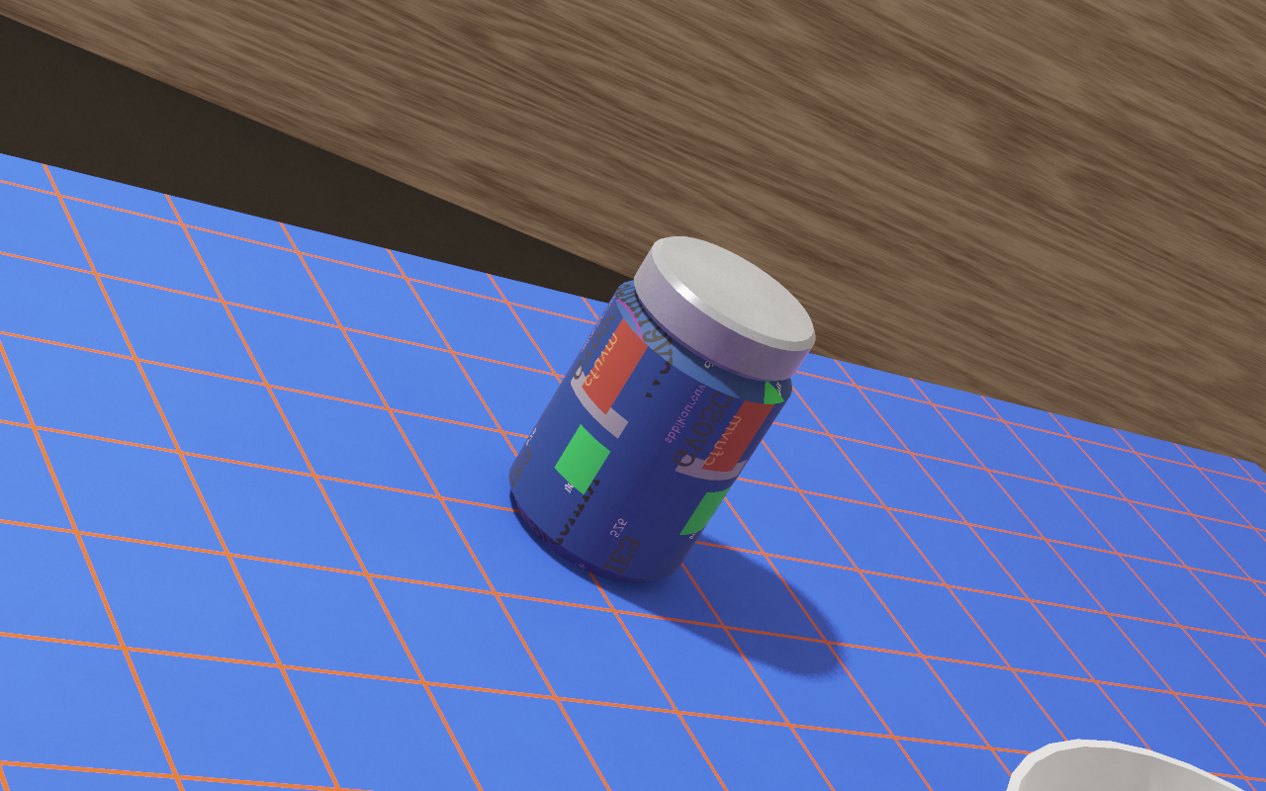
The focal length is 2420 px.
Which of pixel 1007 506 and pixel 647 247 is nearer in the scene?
pixel 1007 506

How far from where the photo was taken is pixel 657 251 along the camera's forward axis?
0.719 m

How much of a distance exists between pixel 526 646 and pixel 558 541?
0.178ft

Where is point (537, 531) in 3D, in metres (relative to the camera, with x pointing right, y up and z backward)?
(-0.029, -0.041, -0.739)

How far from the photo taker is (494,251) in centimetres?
341.8

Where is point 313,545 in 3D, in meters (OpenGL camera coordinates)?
(-0.089, -0.042, -0.672)

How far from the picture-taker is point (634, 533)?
72.8cm

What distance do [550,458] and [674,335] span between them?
0.190 feet

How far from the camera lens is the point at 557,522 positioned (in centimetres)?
73.1

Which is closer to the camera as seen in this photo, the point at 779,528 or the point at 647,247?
the point at 779,528

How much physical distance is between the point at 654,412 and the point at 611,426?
0.015 meters

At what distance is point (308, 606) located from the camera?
2.117ft

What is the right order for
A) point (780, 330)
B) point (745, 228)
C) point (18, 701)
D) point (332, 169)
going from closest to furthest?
point (18, 701) < point (780, 330) < point (332, 169) < point (745, 228)

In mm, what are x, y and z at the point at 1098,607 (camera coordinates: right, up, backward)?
(177, -81, -923)

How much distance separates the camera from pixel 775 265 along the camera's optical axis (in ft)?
11.911

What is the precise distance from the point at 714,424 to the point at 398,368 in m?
0.127

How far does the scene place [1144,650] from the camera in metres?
0.912

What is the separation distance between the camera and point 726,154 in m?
3.520

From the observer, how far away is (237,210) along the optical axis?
3.103 m

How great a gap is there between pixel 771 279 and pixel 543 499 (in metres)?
0.098

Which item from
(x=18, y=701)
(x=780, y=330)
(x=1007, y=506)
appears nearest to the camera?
(x=18, y=701)
